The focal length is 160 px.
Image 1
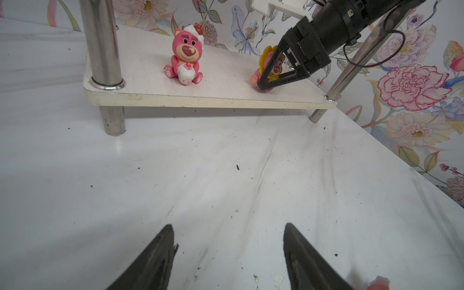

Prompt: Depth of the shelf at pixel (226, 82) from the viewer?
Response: 272 mm, roughly.

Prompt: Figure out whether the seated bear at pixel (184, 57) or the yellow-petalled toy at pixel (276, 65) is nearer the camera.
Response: The seated bear is in front.

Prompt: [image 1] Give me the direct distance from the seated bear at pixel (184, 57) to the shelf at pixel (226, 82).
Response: I get 87 mm.

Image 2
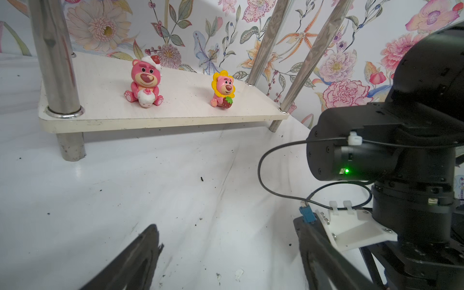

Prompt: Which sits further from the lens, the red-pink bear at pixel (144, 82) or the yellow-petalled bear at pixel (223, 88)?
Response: The yellow-petalled bear sits farther back.

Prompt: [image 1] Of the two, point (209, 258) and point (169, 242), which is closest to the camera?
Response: Point (169, 242) is nearer the lens.

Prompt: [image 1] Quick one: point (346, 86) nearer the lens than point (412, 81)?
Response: yes

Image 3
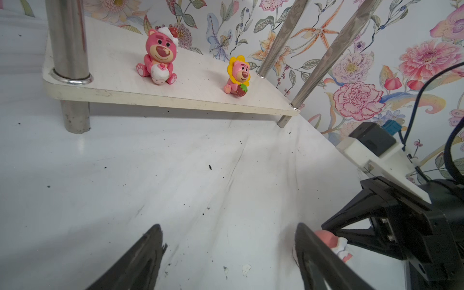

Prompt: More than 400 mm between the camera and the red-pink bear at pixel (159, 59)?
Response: no

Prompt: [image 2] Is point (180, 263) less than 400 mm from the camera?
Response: yes

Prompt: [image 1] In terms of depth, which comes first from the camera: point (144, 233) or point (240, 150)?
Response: Point (144, 233) is nearer the lens.

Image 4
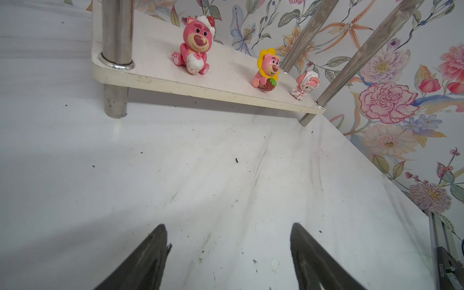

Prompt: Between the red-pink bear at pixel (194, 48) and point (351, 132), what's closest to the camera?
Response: The red-pink bear at pixel (194, 48), it seems.

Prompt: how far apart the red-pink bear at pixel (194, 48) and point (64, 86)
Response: Straight line: 164 mm.

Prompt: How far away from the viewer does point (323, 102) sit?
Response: I'd estimate 436 mm.

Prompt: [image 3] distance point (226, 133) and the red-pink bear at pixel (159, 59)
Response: About 175 mm apart.

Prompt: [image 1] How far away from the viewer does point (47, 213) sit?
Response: The depth is 137 mm.

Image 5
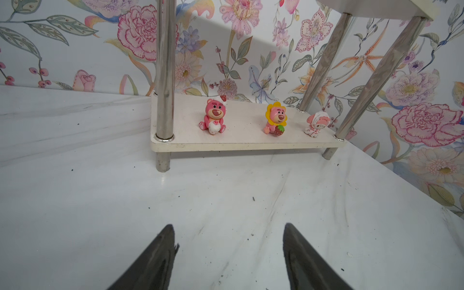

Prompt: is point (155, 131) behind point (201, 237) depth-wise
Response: yes

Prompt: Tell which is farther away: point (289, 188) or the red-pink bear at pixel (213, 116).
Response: That's point (289, 188).

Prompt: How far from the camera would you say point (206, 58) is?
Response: Roughly 571 mm from the viewpoint.

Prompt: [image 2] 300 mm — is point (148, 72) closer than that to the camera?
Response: yes

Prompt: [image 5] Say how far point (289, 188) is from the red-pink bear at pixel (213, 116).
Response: Looks like 212 mm.

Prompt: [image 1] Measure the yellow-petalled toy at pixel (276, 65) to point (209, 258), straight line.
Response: Close to 271 mm.

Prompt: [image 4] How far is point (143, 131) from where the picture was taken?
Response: It's 208 mm away.

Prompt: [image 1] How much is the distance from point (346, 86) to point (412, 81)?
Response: ~329 mm

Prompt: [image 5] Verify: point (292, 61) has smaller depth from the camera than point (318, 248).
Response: no

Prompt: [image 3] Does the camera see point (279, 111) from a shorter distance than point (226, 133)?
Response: no

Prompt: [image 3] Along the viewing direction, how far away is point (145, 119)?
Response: 260 mm from the camera.

